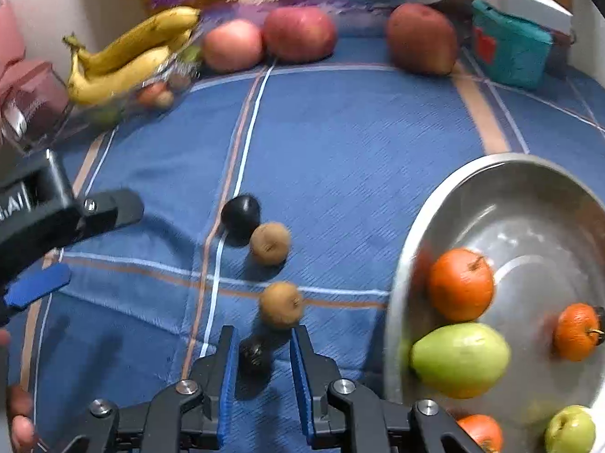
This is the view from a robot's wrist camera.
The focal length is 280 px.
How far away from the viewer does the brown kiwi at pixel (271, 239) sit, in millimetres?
164 mm

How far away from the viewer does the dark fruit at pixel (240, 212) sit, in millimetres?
178 mm

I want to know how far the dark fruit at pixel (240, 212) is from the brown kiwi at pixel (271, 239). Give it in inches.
1.2 in

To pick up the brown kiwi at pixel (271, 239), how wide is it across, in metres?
0.024 m

